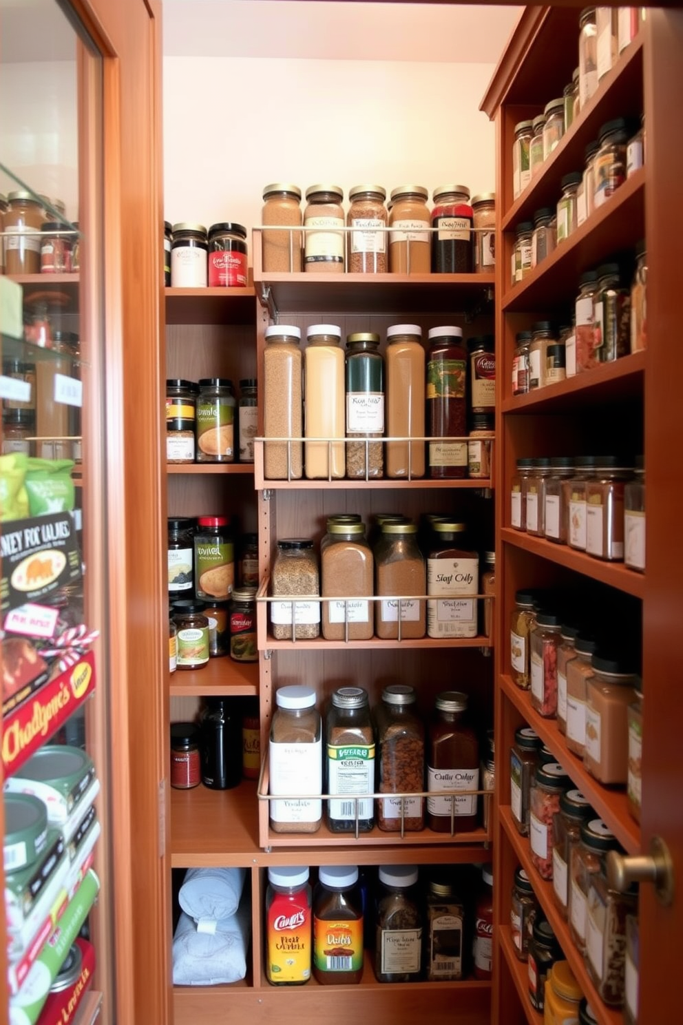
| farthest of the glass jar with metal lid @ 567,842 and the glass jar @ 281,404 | The glass jar. |
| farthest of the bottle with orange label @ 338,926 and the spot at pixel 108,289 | The bottle with orange label @ 338,926. |
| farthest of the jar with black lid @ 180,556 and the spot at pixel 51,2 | The jar with black lid @ 180,556. |
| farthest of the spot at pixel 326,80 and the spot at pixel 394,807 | The spot at pixel 326,80. |
